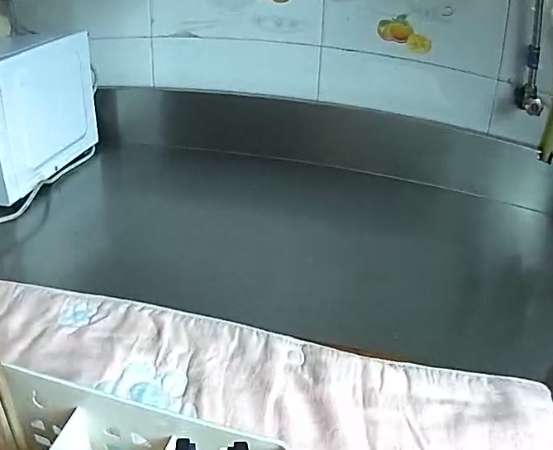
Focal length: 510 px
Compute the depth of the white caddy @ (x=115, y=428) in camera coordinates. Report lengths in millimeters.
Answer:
269 millimeters or so.
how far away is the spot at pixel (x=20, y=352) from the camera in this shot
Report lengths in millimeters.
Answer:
470 millimeters or so.
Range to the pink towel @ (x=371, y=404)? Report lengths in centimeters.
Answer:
Depth: 44.9 centimeters.
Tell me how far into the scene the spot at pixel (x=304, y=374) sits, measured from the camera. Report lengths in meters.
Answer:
Roughly 0.477 meters.
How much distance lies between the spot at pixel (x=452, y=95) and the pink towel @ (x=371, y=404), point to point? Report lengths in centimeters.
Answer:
I'd say 66.1 centimeters.
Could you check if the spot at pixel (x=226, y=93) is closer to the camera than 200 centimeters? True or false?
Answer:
true
